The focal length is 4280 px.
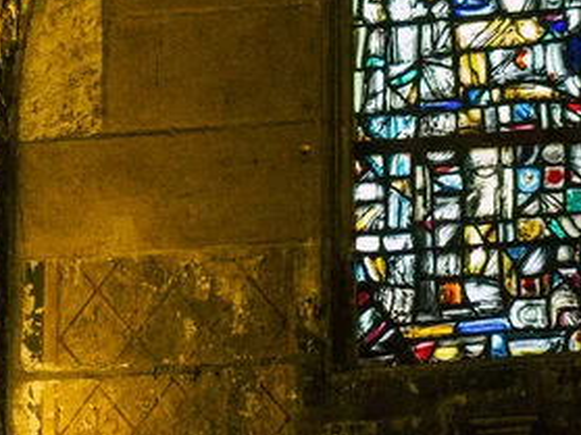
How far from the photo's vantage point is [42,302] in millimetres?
16317

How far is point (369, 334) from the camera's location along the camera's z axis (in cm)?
1627

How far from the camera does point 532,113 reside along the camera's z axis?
16.5 meters

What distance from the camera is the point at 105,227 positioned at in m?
16.4

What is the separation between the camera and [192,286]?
16.2m

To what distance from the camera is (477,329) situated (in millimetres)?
16186

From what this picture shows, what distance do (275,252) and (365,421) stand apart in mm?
779

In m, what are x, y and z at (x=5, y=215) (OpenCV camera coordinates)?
(-1.09, -0.01, 16.35)

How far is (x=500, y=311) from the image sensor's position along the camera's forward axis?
16.2 metres

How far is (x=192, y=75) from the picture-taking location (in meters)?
16.6

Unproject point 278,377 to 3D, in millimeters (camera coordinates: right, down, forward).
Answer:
(-47, 603, 16081)

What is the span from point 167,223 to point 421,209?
0.98 m

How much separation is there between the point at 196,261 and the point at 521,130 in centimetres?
136

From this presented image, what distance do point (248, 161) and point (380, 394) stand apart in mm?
1097

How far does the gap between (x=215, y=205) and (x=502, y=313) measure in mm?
1176

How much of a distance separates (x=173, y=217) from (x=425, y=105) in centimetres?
110

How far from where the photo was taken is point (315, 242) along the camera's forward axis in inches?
641

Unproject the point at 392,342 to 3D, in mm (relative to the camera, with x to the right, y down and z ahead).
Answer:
(387, 474, 16244)
